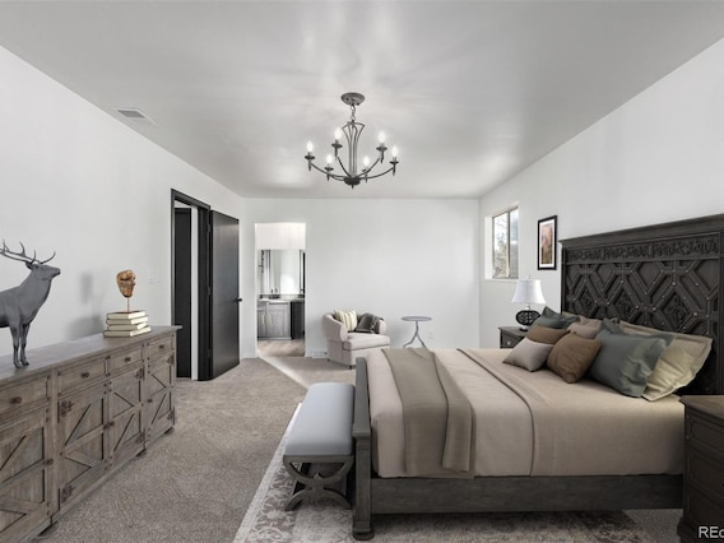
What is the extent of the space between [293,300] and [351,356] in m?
3.11

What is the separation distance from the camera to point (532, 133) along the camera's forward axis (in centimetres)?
381

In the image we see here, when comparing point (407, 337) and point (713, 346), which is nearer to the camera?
point (713, 346)

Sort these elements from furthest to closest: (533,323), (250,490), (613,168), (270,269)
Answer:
1. (270,269)
2. (533,323)
3. (613,168)
4. (250,490)

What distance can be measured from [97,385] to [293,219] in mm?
4770

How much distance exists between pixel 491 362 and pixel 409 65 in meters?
2.30

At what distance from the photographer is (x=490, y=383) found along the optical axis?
9.16 ft

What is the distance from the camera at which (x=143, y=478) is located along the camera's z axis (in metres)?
2.89

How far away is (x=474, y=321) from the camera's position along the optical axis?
23.4 feet

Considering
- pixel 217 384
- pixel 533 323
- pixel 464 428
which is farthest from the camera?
pixel 217 384

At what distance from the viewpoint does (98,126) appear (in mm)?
3297

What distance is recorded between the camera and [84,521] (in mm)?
2401

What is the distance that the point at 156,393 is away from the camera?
3.43m

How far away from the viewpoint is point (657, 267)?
287 cm

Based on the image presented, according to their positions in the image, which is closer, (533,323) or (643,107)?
(643,107)

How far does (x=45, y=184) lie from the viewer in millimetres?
2756

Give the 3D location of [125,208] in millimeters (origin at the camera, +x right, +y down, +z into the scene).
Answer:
(-1998, -534, 3662)

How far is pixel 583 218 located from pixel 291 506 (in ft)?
10.8

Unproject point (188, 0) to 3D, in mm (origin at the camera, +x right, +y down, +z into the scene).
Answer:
(-799, -1248, 1985)

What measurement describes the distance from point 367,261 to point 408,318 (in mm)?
1220

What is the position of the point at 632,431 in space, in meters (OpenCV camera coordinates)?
(1.43, 0.85, 2.21)

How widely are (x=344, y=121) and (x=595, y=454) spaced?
291 centimetres

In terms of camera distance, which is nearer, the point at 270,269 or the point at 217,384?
the point at 217,384
